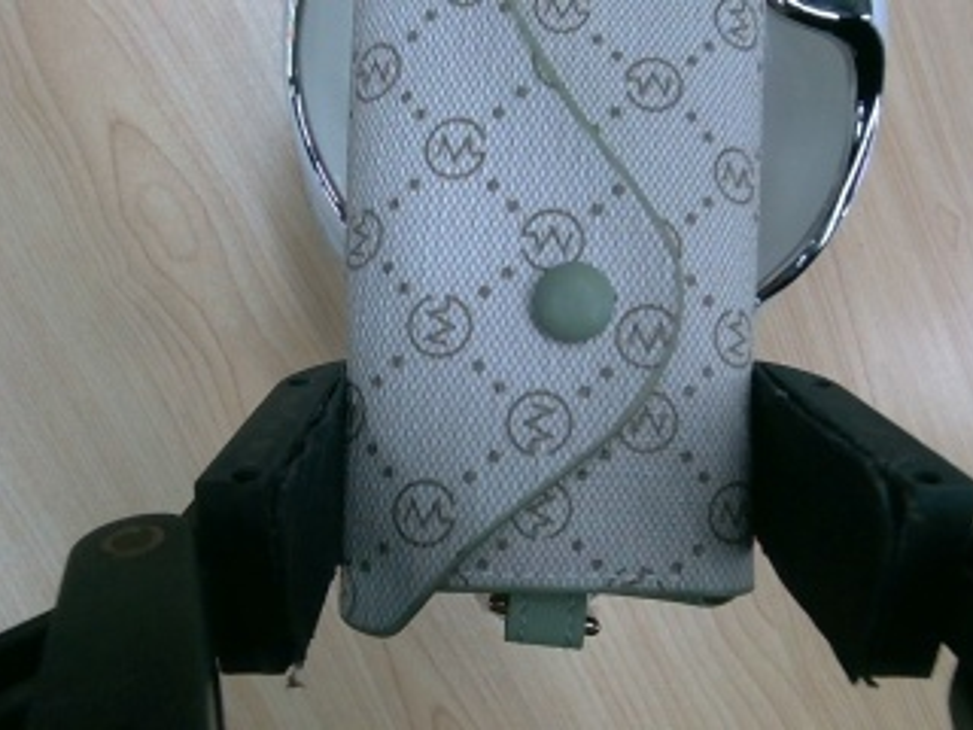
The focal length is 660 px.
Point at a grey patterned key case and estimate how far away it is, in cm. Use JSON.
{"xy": [548, 275], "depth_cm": 8.1}
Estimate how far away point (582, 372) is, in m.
0.082
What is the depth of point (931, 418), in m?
0.284
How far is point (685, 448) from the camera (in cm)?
8.4
